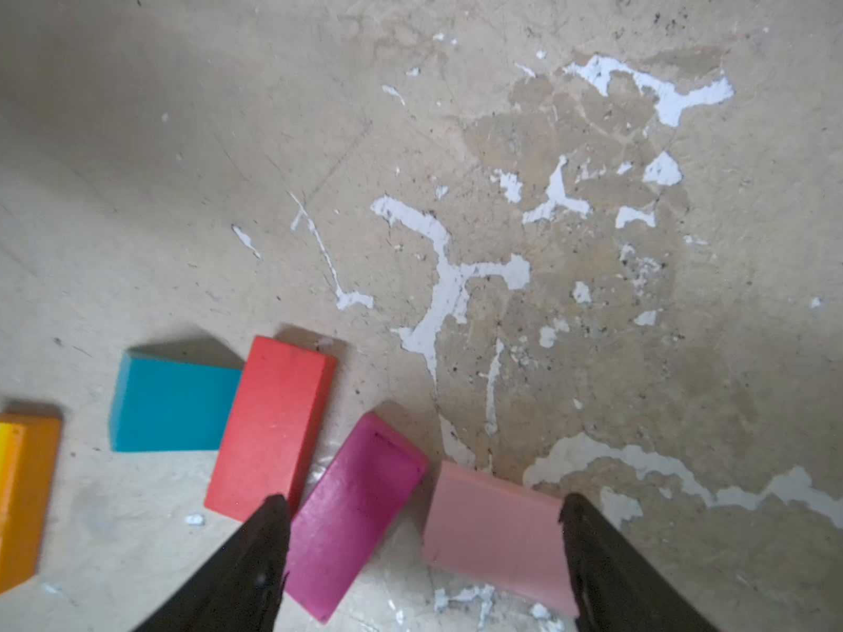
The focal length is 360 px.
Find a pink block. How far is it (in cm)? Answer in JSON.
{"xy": [356, 501], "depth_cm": 12.5}
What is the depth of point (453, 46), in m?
0.16
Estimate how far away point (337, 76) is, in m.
0.16
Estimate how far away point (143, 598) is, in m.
0.14
